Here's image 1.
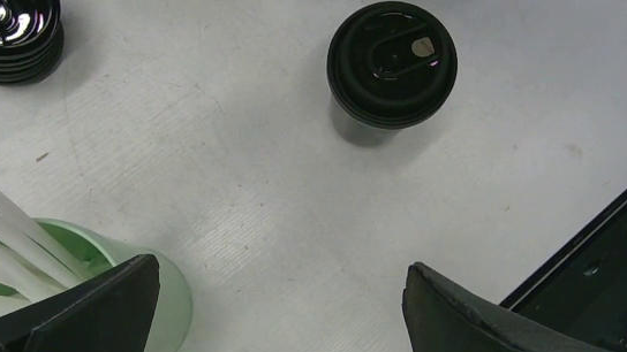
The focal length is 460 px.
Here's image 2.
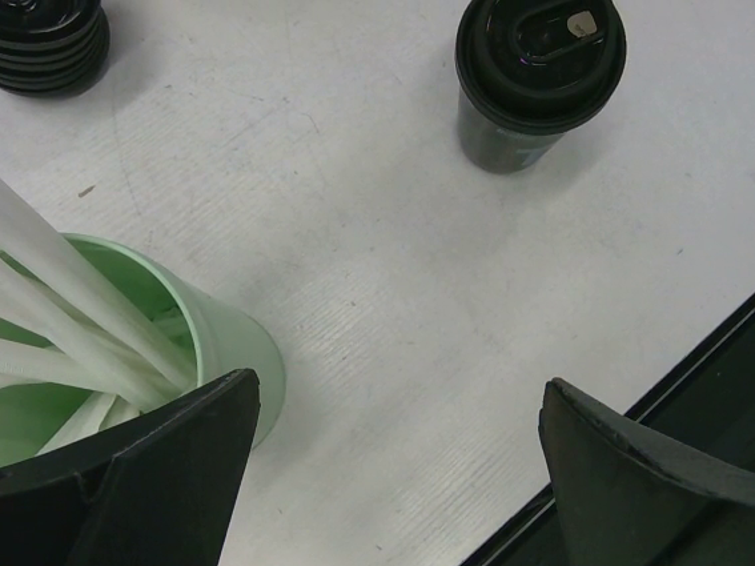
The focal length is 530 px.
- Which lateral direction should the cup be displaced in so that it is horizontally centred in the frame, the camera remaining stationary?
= left
